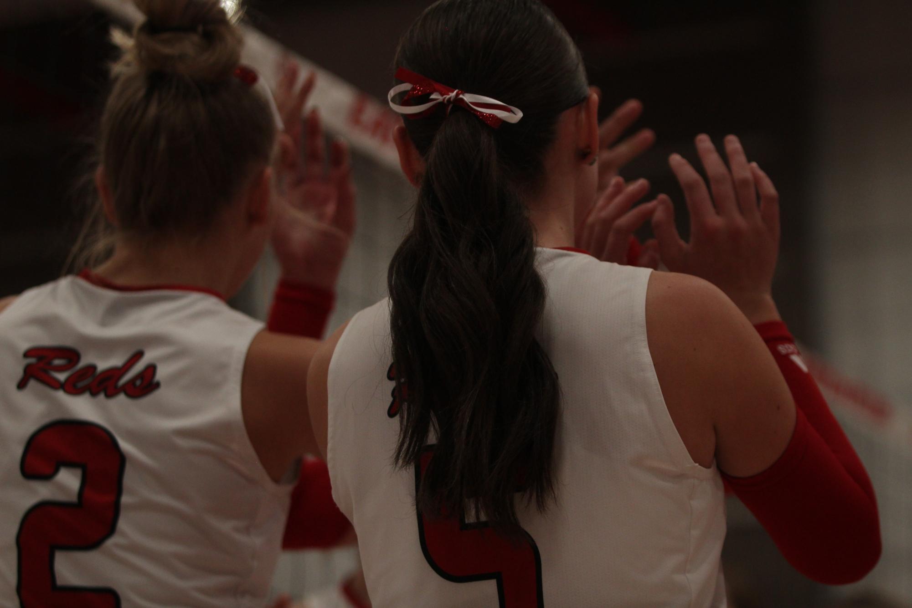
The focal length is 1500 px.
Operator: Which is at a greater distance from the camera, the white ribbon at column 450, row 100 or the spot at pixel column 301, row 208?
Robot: the spot at pixel column 301, row 208
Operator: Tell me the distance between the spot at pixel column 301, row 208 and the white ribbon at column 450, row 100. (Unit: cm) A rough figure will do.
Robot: 58cm
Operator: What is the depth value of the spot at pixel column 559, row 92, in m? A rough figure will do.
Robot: 1.33m
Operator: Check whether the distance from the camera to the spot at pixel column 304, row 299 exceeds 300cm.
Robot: no
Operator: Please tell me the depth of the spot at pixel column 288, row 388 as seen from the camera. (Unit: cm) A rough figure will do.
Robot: 150cm
